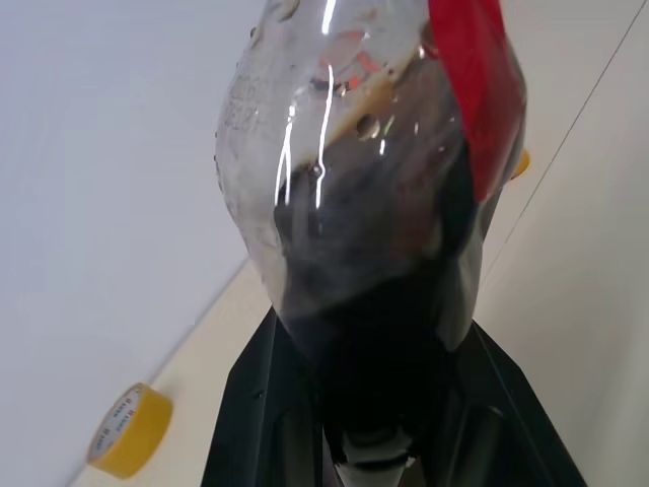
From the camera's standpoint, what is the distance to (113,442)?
0.44 metres

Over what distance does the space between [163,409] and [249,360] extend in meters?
0.47

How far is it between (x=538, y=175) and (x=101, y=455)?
0.52 metres

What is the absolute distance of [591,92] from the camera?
1.095 ft

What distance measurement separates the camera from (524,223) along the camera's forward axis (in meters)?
0.28

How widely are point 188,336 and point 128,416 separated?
0.16 meters

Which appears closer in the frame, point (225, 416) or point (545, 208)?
point (225, 416)

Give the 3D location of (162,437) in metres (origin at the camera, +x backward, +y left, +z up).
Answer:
(-0.452, 0.184, -0.221)

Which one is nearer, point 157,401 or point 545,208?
point 545,208

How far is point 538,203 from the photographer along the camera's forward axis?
0.29 meters

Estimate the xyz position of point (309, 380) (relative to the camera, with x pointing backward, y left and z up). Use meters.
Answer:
(-0.064, 0.002, -0.022)

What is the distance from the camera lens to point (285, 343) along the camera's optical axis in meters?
0.07

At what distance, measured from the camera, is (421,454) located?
70 millimetres

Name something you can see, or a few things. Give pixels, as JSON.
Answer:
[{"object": "drink", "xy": [385, 255]}]

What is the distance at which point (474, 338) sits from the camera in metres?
0.07

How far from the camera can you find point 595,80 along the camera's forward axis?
0.34 metres

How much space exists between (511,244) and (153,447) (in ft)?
1.41
